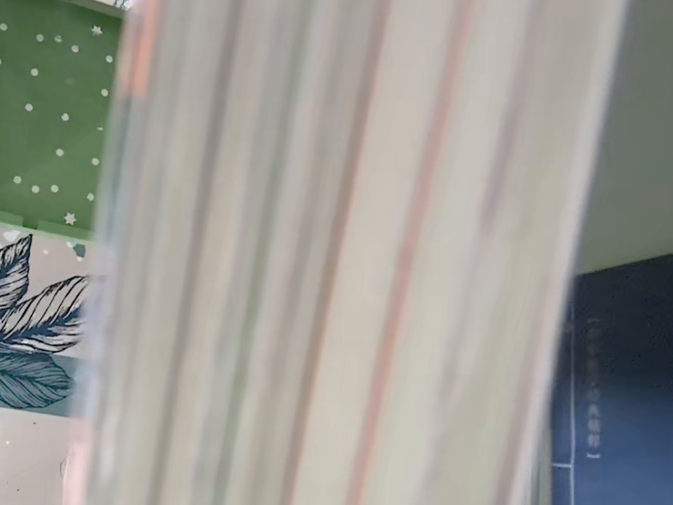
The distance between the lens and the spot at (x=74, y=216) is 0.443m.
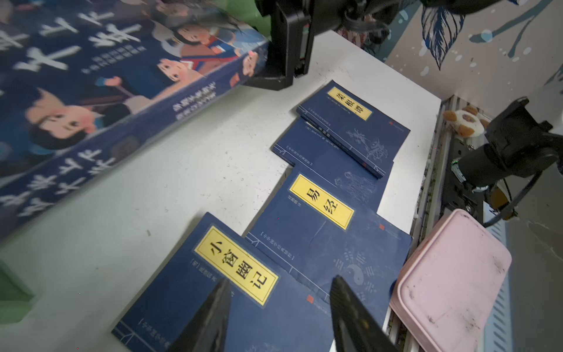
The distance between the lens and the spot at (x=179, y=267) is 0.206m.
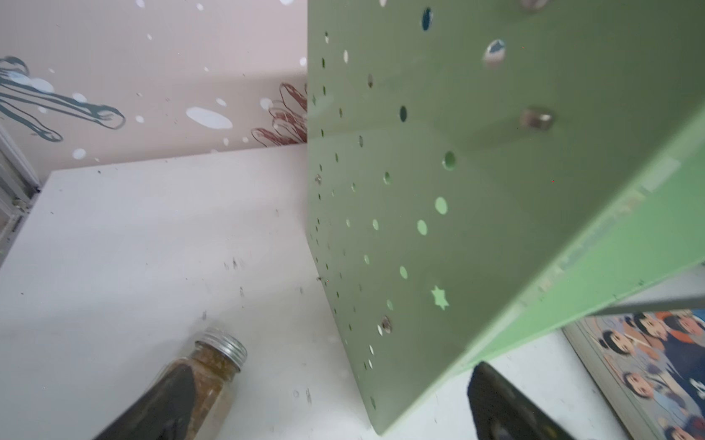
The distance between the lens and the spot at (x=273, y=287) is 0.305m.
